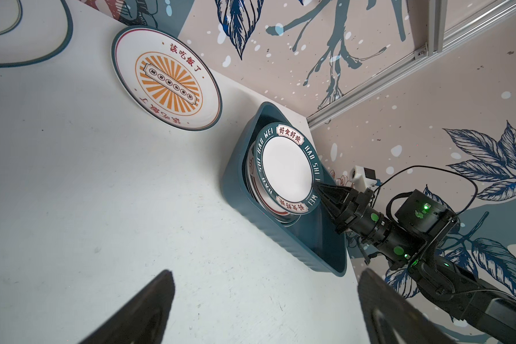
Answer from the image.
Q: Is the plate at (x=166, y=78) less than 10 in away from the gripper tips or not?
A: no
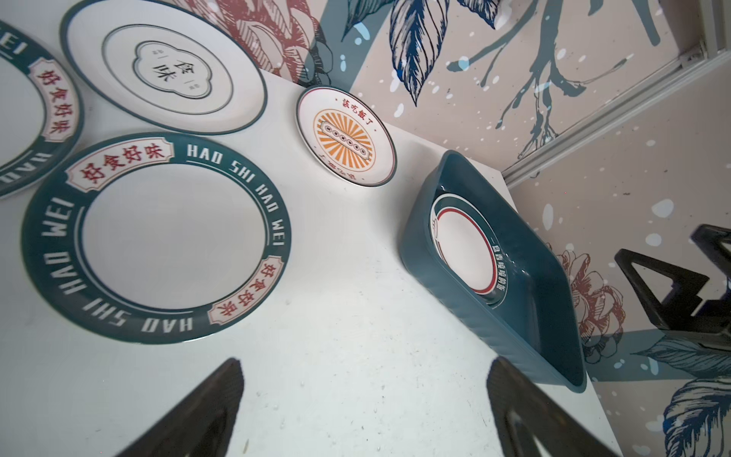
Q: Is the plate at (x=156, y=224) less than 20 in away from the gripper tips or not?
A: yes
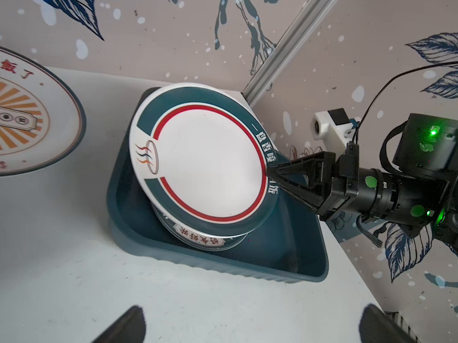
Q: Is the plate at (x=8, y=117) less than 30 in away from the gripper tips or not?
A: yes
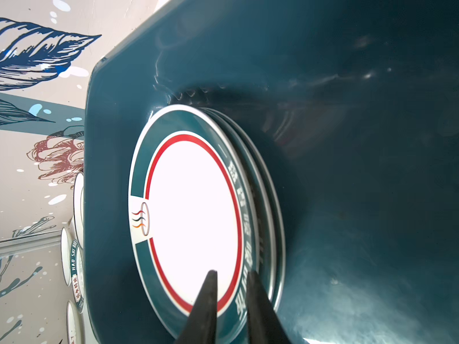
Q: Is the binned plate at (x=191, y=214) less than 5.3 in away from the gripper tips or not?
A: yes
